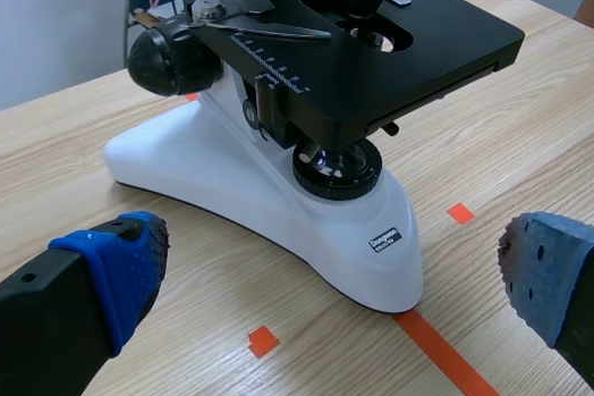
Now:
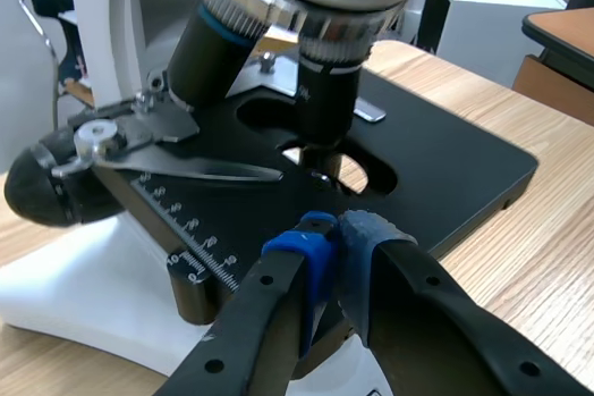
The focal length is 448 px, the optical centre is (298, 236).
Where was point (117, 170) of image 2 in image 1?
[219, 29]
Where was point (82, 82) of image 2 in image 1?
[150, 12]
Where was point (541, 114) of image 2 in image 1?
[589, 37]
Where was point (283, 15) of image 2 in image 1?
out of view
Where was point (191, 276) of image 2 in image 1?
[270, 85]
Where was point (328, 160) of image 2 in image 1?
[366, 34]
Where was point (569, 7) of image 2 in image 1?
out of view
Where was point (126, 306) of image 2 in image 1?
[208, 164]
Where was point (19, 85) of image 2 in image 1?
[94, 15]
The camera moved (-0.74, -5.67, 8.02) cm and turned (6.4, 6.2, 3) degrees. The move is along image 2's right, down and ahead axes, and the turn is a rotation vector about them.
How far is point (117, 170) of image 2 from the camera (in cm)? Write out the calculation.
Match in image 1: (219, 29)
Lens distortion: small
Corrected for the turn = (219, 29) rotated by (-6.4, -6.2, -3) degrees = (163, 88)
Parallax in y = 88 - 170 = -82 px
Pixels from centre = 88 - 236 = -148 px
Depth = (focal length * move down - pixels from centre * move ahead) / parallax = (448 * (-5.67) - (-148) * 8.02) / (-82) = (-2540.16 - (-1186.96)) / (-82) = -1353.2 / (-82) = 16.5 cm
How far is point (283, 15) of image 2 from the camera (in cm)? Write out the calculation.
Match in image 1: out of view, so can't triangulate
Depth by eye: about 12.2 cm
